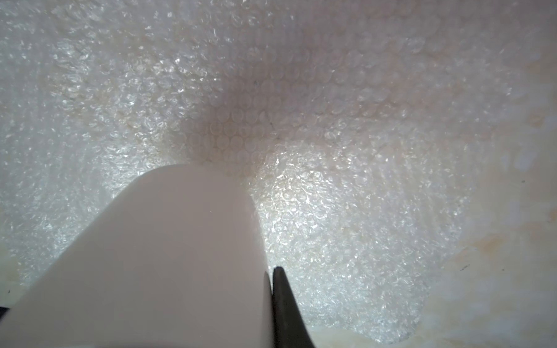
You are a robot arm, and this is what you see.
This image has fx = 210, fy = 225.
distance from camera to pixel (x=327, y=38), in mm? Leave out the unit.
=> 133
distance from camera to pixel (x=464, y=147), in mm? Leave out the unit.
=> 157
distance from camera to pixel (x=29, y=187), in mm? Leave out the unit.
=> 171
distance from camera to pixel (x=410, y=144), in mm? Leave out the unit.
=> 156
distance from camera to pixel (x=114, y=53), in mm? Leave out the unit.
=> 136
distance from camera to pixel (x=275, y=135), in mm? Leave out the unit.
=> 154
